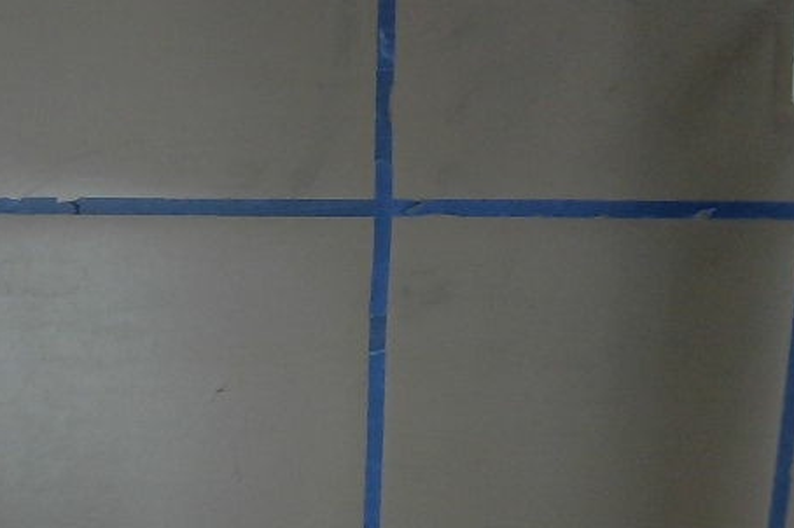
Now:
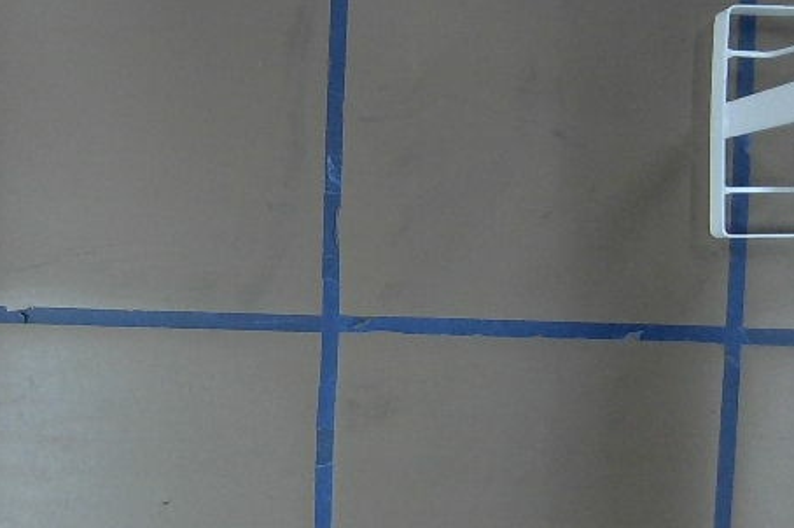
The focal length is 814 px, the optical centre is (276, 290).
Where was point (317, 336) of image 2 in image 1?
[370, 221]
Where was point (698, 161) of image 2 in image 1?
[783, 21]
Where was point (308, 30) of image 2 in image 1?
out of view
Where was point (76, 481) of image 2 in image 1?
[132, 370]
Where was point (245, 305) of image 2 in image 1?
[296, 190]
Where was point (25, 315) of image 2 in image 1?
[76, 206]
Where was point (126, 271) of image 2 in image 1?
[174, 159]
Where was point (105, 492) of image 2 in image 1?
[161, 380]
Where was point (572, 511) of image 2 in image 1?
[635, 396]
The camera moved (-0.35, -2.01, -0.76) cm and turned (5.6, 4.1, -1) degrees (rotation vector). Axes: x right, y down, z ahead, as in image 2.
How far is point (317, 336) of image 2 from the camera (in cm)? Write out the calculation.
In image 1: (370, 221)
Lens distortion: small
Without the rotation = (370, 221) rotated by (-5.6, -4.1, 1) degrees = (312, 302)
Disparity in y = 302 - 336 = -34 px
Pixels from centre = 302 - 290 = 12 px
Depth = (focal length · move down - pixels from centre · move ahead) / disparity = (814 · (-2.01) - 12 · (-0.76)) / (-34) = (-1636.14 - (-9.12)) / (-34) = -1627.02 / (-34) = 47.9 cm
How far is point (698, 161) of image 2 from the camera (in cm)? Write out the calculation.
In image 1: (783, 21)
Lens distortion: small
Without the rotation = (783, 21) rotated by (-5.6, -4.1, 1) degrees = (697, 123)
Disparity in y = 123 - 161 = -38 px
Pixels from centre = 123 - 290 = -167 px
Depth = (focal length · move down - pixels from centre · move ahead) / disparity = (814 · (-2.01) - (-167) · (-0.76)) / (-38) = (-1636.14 - 126.92) / (-38) = -1763.06 / (-38) = 46.4 cm
